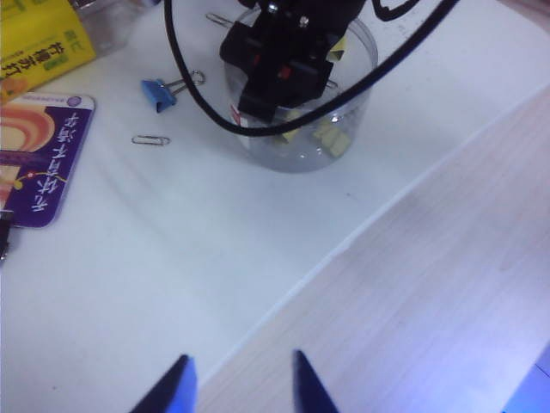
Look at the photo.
1. In image pixels, stepping by dx = x of the purple card at (39, 159) minus x of the blue binder clip at (158, 93) moves you which way, left or right?
left
2. Moving the blue binder clip at (158, 93) away from the photo's centre by pushing: which side is the pusher on, left or right?
right
3. If you crop this photo a little at a time from the bottom edge, which of the purple card at (39, 159) or the blue binder clip at (158, 93) gets cut off first?
the purple card
4. Shove the paperclip at (151, 138) toward the purple card at (39, 159): does it go right or left in this picture?
left
5. If fog creeps into the image from the top edge, which of the blue binder clip at (158, 93) or the purple card at (39, 159) is swallowed first?
the blue binder clip
